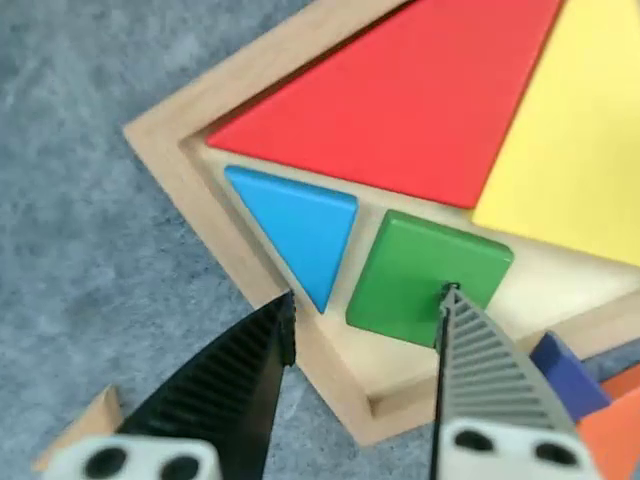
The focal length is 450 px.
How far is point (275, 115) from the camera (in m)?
0.103
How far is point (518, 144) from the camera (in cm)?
10.5
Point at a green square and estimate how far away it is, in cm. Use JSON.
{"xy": [425, 270], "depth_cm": 12.0}
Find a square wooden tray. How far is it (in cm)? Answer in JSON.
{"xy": [170, 150], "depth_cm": 10.8}
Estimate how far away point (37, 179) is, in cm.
12.0
